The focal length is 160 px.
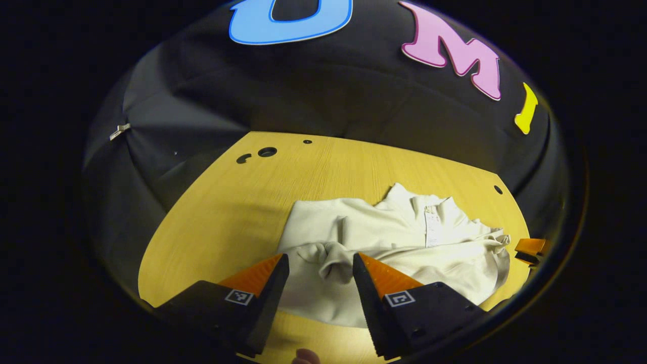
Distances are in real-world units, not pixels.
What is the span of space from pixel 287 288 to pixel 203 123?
59.6 cm

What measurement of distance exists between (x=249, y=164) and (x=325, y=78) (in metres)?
0.310

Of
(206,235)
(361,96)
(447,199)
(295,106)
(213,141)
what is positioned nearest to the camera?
(206,235)

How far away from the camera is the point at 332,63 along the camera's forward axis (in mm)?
265

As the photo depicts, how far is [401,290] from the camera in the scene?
2.78 inches

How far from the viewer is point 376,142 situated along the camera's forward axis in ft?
1.577

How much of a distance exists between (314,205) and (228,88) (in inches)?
17.79

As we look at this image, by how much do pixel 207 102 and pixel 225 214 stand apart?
43.7 centimetres

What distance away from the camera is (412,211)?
0.270m

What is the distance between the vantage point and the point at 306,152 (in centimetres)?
42.9

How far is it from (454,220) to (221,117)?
0.745 meters

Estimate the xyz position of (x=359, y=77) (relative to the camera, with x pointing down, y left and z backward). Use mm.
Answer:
(-286, -85, -290)

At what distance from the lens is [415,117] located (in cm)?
34.8

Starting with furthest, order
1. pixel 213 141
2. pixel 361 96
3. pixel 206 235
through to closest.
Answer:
pixel 213 141 → pixel 361 96 → pixel 206 235

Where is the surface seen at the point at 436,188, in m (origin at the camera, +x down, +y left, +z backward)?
(0.008, -0.287, -0.339)

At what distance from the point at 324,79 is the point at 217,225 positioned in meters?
0.425

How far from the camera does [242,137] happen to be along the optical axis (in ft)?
1.649

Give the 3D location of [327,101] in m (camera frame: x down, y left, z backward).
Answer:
(-0.253, -0.012, -0.373)

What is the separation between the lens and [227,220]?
25.0cm

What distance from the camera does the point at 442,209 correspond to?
26.5 cm

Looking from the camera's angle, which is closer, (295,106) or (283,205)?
(283,205)

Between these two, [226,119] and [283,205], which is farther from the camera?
[226,119]
